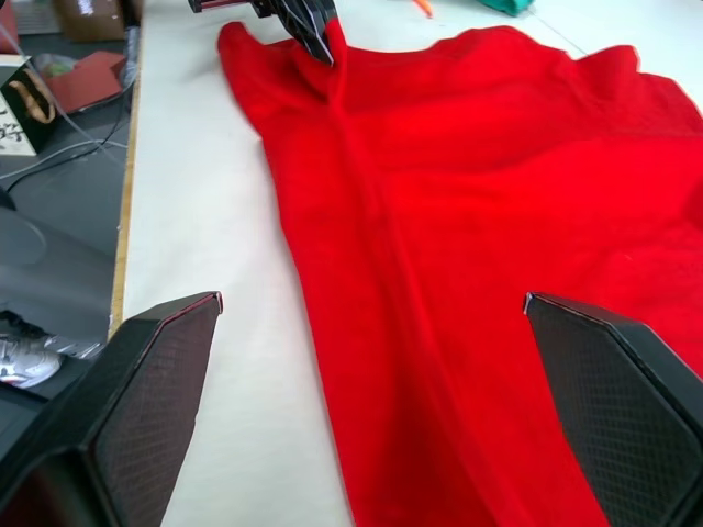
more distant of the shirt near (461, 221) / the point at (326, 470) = shirt near (461, 221)
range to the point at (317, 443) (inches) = 5.9
